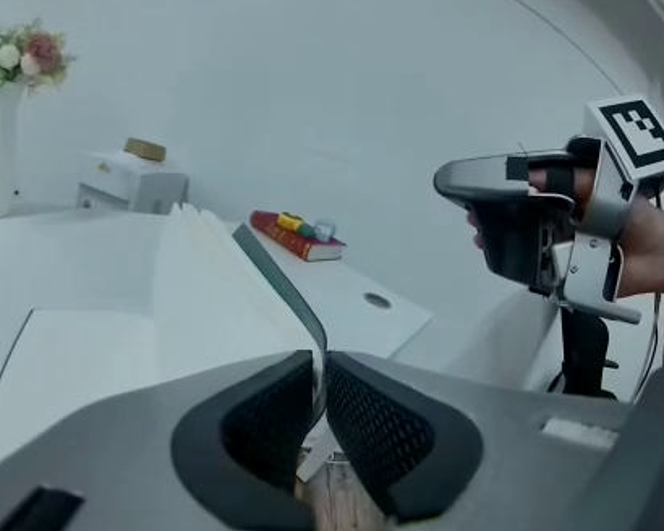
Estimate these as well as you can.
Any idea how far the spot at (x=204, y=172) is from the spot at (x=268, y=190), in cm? Best guess: 27.4 cm.
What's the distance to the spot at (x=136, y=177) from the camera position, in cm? It's about 57.9 cm away.
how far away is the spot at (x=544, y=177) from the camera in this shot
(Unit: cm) Looks like 13.6 cm.
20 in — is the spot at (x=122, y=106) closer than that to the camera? no
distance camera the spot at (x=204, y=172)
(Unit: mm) Looks like 858 mm.
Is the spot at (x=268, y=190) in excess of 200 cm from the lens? no
